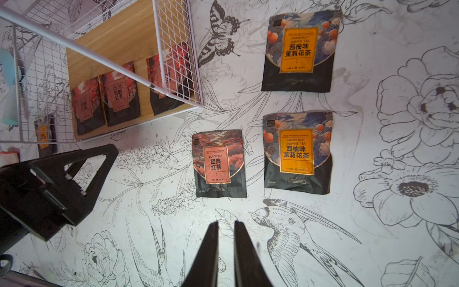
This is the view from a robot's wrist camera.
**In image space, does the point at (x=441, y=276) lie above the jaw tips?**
nope

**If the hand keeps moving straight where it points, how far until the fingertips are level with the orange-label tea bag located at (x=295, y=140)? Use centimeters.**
11 cm

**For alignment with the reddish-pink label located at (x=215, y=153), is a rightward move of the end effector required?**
nope

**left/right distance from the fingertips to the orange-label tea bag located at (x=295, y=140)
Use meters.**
0.08 m right

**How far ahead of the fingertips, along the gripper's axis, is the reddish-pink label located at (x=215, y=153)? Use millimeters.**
138 mm

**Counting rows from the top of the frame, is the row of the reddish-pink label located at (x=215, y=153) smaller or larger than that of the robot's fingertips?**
smaller

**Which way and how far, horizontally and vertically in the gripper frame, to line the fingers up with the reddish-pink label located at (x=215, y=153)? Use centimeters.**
2 cm left / 3 cm down

